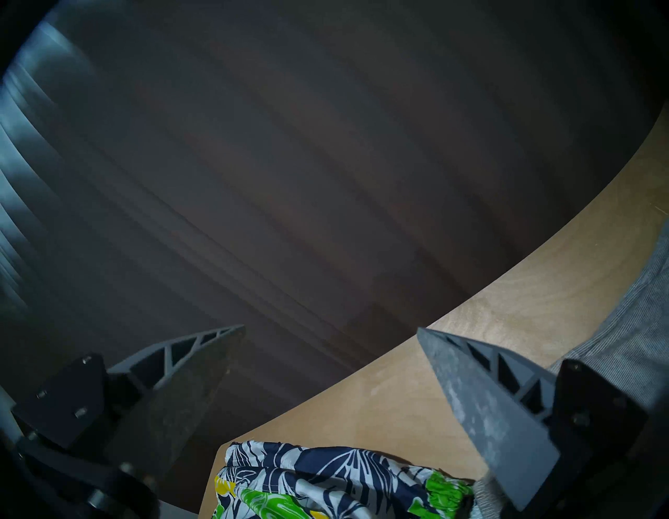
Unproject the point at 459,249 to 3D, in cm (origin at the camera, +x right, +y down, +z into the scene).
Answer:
(43.3, -2.9, 83.3)

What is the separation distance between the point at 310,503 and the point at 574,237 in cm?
35.2

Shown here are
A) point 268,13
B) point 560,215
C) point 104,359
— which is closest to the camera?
point 268,13

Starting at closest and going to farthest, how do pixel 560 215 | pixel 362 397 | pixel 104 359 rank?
pixel 362 397 → pixel 560 215 → pixel 104 359

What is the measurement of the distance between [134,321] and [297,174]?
106.9cm

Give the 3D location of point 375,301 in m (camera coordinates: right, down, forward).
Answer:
(0.171, 0.165, 0.963)

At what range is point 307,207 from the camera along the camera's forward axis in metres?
0.796

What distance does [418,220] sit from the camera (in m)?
0.791

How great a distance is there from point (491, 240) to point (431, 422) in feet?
2.498

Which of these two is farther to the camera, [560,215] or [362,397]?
[560,215]

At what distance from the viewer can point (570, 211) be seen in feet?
2.375

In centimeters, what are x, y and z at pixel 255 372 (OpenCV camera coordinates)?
(-37.1, 56.1, 121.4)

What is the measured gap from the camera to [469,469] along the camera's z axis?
0.170m

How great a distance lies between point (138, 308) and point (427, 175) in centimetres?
129.1

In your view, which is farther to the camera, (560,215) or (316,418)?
(560,215)

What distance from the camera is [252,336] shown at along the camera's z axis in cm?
109.3

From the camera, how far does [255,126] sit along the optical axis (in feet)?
2.244

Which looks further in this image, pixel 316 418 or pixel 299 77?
pixel 299 77

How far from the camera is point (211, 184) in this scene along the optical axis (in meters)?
0.775

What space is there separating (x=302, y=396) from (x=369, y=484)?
1.215 metres

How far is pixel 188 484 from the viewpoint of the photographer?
1492 millimetres

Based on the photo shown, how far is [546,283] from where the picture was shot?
0.712 ft

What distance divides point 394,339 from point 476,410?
106.1cm
